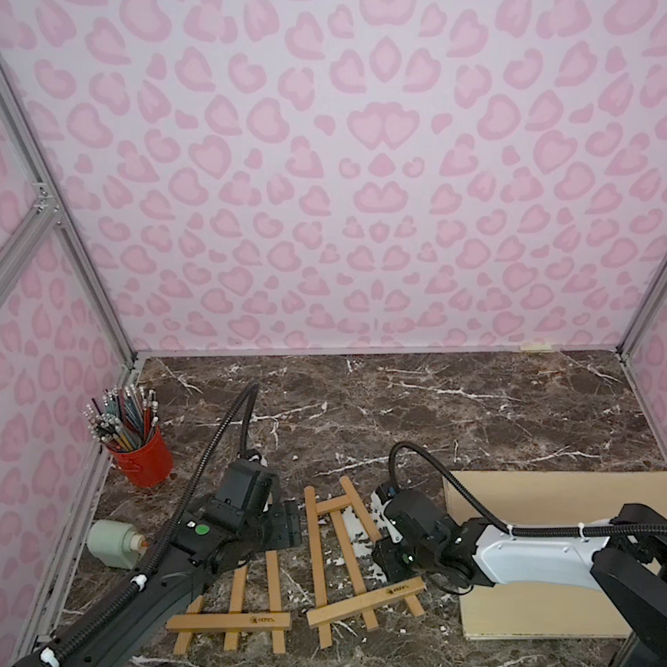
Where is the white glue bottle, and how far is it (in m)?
(108, 541), 0.838 m
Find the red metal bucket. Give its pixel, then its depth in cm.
(147, 466), 96.1 cm
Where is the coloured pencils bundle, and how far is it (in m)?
(125, 418), 0.973 m
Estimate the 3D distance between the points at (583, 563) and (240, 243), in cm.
85.1
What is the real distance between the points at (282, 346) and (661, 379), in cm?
86.7
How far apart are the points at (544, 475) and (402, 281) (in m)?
0.495
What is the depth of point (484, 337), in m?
1.254
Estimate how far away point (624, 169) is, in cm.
94.6
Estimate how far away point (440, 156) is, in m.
0.936
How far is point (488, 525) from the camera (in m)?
0.668
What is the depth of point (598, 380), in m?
1.180
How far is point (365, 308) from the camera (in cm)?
118.0
